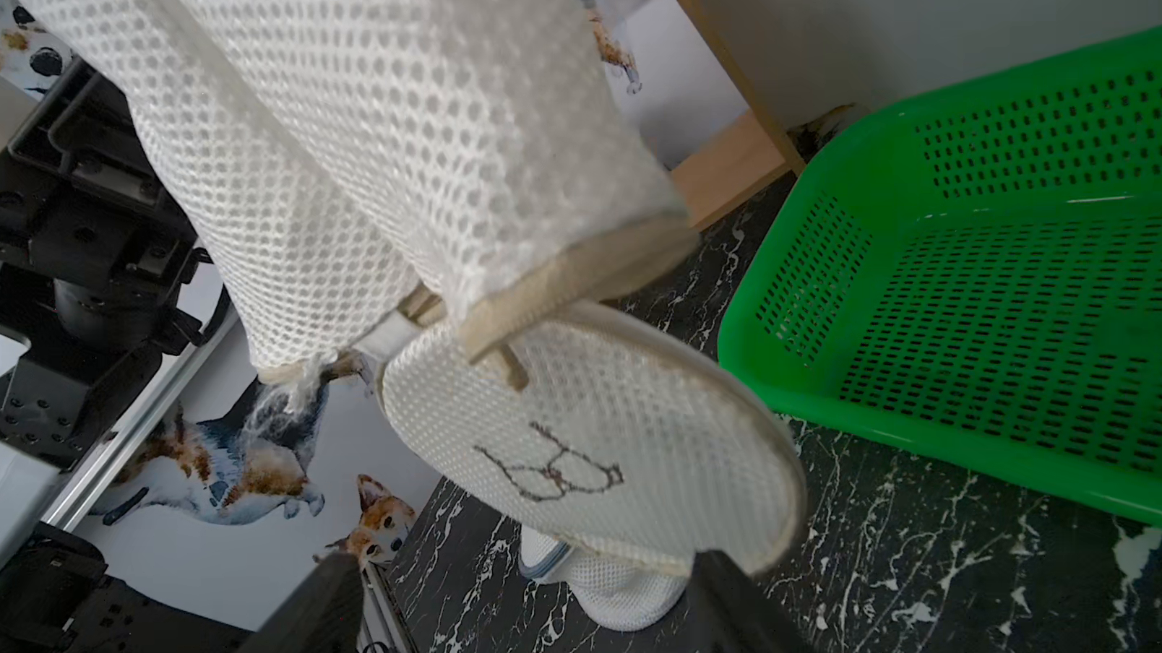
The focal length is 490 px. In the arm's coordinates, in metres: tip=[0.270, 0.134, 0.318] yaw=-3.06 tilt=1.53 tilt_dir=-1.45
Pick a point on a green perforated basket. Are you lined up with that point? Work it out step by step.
Green perforated basket: at (1017, 279)
Spot straight below the gripper: below the picture
Offset right in the picture ≈ 0.199 m
Offset up in the picture ≈ 0.249 m
Picture right, in the arm's axes = (cos(yaw), sin(yaw)) = (cos(-3.06), sin(-3.06)) = (-0.997, -0.082)
Picture up, in the arm's axes = (-sin(yaw), cos(yaw)) = (0.082, -0.997)
Move = offset right × picture right + offset up × picture up = 0.199 × (-0.997, -0.082) + 0.249 × (0.082, -0.997) = (-0.178, -0.265) m
New position = tip + move = (0.270, 0.134) + (-0.178, -0.265) = (0.092, -0.131) m
Length of the move = √((-0.178)² + (-0.265)²) = 0.319 m
Lined up (within 0.02 m)? 0.319 ≥ 0.02, so no
